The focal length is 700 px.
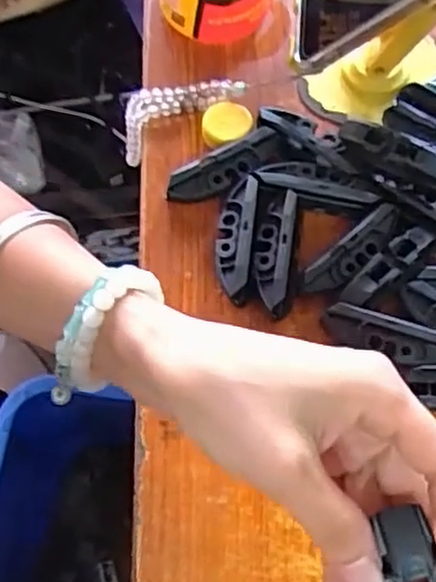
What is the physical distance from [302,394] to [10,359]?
0.880 meters

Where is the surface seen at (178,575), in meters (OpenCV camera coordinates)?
(-0.018, 0.130, 0.327)

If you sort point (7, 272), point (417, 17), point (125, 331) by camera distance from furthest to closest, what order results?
point (417, 17)
point (7, 272)
point (125, 331)

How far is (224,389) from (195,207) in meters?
0.182

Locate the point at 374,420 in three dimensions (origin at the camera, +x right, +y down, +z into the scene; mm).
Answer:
(53, 43, 235)

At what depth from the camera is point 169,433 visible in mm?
351

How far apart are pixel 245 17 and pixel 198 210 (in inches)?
5.13

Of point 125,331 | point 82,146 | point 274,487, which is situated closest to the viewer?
point 274,487

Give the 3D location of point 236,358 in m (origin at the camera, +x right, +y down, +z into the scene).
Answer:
(0.007, 0.023, 0.241)

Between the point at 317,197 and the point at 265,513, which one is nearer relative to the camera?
the point at 265,513

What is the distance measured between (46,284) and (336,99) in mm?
231

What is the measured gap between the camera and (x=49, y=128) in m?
0.771

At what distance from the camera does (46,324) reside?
31.1 cm

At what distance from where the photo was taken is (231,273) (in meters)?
0.366

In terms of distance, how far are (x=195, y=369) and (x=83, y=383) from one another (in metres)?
0.072

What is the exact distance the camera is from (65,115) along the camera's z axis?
0.764 meters

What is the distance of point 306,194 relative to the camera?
38.5cm

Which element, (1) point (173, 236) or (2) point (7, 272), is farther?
(1) point (173, 236)

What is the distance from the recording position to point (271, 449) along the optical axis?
0.740ft

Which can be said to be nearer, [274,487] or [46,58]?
[274,487]

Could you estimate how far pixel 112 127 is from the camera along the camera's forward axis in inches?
29.60

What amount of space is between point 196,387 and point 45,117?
60.2cm

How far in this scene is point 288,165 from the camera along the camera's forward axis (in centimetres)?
38.8
